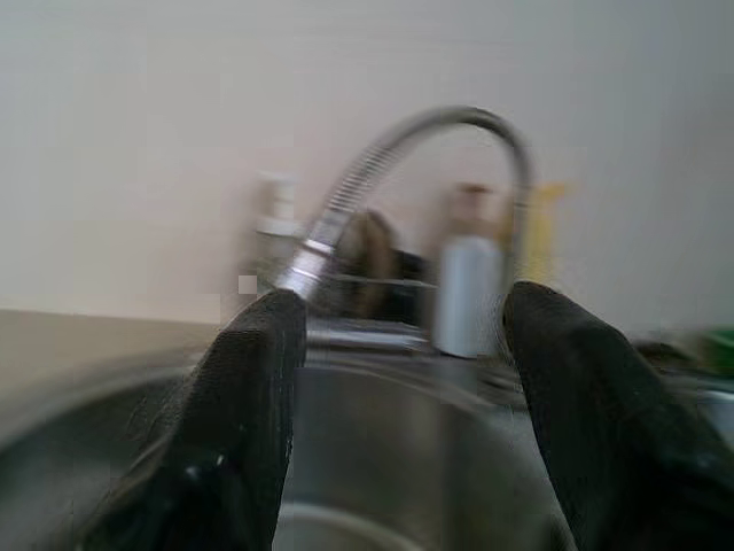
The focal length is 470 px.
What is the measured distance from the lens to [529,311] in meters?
0.093

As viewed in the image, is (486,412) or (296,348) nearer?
(296,348)

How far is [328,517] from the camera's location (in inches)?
18.20

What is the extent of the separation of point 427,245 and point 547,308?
1.573 ft

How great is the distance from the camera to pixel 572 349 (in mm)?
72

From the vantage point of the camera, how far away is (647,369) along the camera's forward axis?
6.6 cm

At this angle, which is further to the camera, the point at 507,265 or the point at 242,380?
the point at 507,265

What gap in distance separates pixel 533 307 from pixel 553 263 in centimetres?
50.3

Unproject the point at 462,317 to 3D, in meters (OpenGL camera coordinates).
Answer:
(0.107, -0.054, -0.524)

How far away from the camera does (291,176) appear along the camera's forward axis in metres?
0.552

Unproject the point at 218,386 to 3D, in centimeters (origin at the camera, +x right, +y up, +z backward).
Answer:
(-2.0, -1.6, -6.3)

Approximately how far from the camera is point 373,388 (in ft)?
1.535

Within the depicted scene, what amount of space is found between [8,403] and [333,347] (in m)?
0.282

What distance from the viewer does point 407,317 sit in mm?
532

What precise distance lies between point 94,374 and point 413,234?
36.2 centimetres

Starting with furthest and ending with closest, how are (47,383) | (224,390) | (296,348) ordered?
1. (47,383)
2. (296,348)
3. (224,390)

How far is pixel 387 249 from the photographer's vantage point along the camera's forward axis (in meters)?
0.510
